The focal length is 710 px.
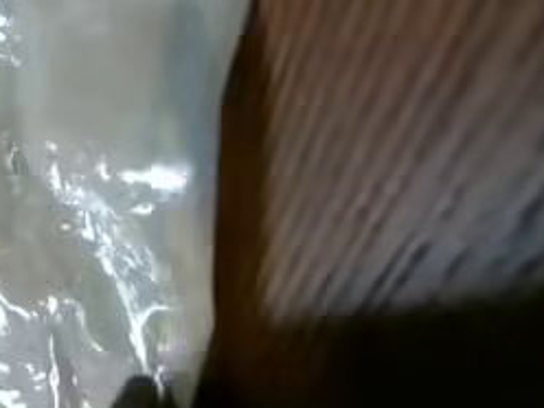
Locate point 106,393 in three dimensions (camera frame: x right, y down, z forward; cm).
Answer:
(-2.6, 2.9, 11.0)

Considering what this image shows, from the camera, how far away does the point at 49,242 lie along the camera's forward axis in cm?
10.9

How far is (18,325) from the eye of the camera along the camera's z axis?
0.379ft

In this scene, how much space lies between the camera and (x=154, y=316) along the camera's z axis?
0.102 metres

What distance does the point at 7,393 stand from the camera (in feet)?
0.389

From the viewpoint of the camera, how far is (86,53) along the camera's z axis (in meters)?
0.097

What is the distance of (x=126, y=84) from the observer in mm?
94

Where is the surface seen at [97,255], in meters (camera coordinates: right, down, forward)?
(-0.026, 0.008, 0.105)

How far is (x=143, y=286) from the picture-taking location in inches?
4.02

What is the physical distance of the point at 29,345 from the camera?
0.115 metres

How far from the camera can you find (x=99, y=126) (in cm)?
9.9
